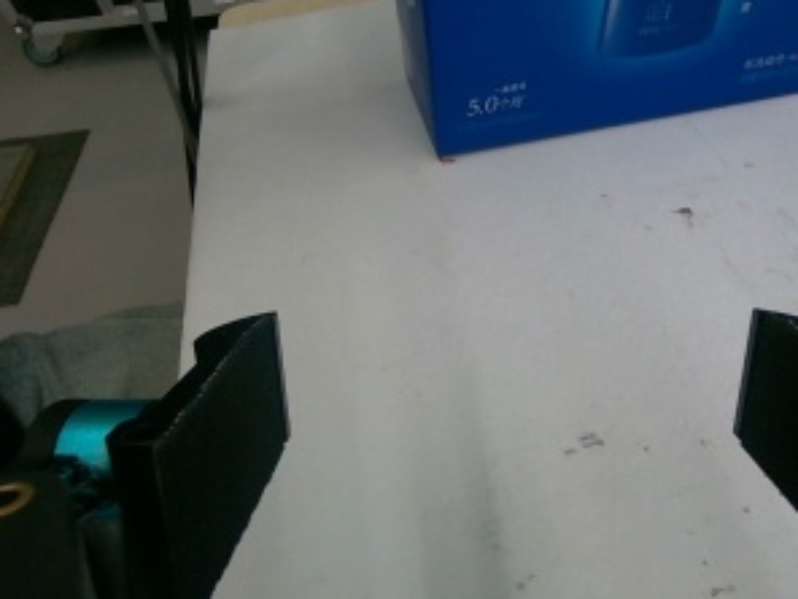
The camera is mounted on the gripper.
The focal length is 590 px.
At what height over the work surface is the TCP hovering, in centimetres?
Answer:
12.4 cm.
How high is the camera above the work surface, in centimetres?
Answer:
21.6 cm.
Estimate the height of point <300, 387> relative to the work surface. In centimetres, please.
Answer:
0.0 cm.
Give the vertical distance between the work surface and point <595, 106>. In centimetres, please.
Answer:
1.8 cm.
